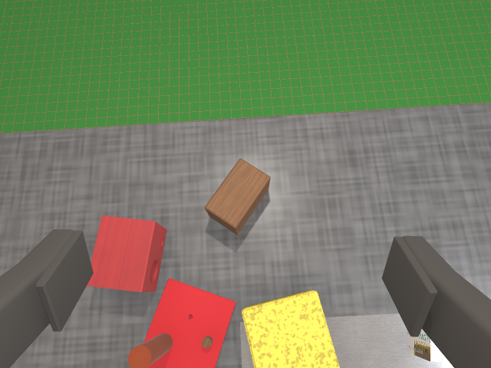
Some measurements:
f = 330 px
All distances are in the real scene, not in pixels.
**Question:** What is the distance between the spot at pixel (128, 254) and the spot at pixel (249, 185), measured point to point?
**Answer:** 12 centimeters

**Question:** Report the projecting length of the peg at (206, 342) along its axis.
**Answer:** 1 centimeter

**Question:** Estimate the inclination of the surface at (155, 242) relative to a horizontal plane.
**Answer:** 90 deg

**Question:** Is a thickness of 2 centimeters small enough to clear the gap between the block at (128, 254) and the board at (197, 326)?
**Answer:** no

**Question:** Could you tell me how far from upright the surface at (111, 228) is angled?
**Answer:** 90 deg

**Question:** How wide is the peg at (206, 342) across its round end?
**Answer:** 1 centimeter

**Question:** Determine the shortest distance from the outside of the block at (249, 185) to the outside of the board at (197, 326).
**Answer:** 6 centimeters

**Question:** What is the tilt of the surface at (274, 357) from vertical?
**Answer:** 90 deg

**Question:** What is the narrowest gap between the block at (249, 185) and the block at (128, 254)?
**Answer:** 5 centimeters

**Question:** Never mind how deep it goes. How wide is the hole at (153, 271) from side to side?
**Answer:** 2 centimeters

